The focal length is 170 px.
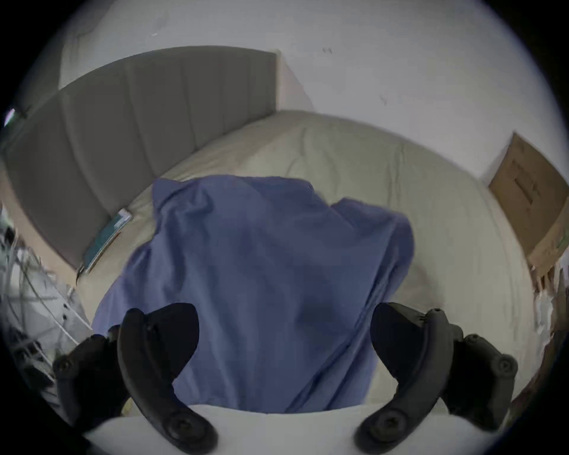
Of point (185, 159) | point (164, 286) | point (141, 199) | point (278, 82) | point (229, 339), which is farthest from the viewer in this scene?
point (278, 82)

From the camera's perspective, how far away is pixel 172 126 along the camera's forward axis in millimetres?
339

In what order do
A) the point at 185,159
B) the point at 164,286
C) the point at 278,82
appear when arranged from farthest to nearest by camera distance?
the point at 278,82 → the point at 185,159 → the point at 164,286

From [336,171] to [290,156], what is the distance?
12.3 centimetres

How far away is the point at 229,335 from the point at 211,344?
0.024m

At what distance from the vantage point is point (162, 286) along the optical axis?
17.6 cm

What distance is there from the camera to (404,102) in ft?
1.819

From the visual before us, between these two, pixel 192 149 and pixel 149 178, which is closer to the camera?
pixel 149 178

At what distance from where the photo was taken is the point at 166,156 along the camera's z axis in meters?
0.364

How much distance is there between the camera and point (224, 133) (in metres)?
0.534

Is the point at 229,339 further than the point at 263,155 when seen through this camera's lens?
No

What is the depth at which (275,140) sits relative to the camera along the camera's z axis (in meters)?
0.472

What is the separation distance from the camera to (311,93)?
0.734 metres

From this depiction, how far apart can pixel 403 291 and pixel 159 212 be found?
41.9 cm

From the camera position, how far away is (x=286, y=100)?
808 millimetres

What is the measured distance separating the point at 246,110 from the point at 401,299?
78.5 centimetres

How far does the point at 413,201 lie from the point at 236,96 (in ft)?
2.224

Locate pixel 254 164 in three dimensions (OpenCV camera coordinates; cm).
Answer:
(-7.0, -14.9, 37.3)

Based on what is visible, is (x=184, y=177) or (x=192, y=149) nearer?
(x=184, y=177)

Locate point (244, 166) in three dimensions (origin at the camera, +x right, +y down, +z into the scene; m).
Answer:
(-0.093, -0.143, 0.368)

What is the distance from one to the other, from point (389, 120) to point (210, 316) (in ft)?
3.494

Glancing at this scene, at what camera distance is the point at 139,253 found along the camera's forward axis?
0.682 ft

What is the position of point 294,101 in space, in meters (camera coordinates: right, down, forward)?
(0.054, -0.738, 0.800)
